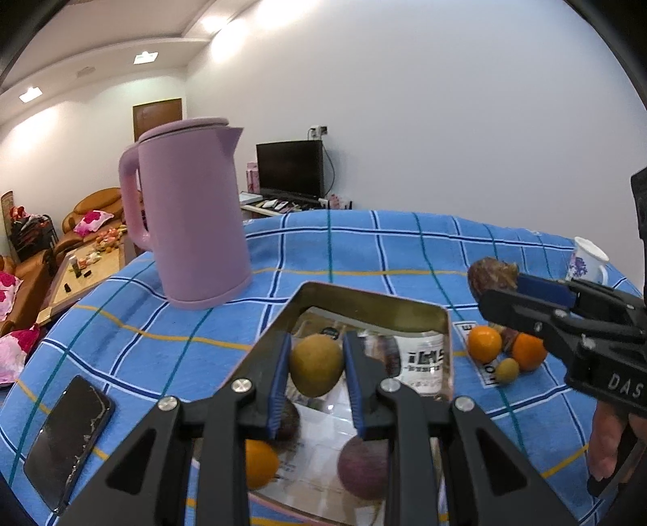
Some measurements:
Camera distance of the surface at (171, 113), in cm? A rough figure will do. It's 292 centimeters away.
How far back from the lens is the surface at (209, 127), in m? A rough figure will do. 0.21 meters from the camera.
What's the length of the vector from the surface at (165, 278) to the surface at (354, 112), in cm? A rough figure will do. Looks like 165 centimeters.
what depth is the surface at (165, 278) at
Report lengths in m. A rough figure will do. Estimated at 0.28 meters.
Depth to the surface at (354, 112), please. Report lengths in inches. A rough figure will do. The depth is 55 inches.
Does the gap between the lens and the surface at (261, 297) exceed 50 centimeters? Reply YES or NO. NO
